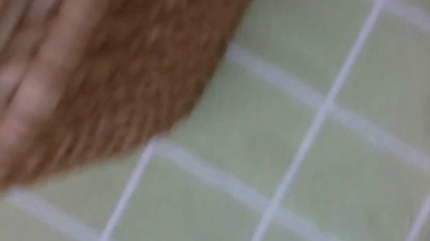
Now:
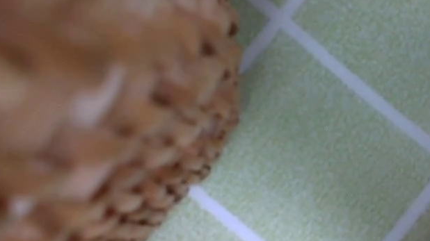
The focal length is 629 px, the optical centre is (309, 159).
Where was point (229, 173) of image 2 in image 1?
out of view
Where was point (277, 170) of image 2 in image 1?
out of view
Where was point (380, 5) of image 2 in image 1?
out of view
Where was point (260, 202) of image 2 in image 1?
out of view
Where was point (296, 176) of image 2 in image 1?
out of view
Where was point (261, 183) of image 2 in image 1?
out of view
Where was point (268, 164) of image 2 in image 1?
out of view
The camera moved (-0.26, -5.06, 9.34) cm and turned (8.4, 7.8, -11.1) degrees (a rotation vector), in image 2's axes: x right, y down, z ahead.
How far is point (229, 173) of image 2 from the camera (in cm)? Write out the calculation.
Match in image 1: out of view, so can't triangulate
Depth by eye ≈ 13.6 cm
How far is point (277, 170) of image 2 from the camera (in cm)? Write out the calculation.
Match in image 1: out of view, so can't triangulate
Depth by eye ≈ 13.7 cm
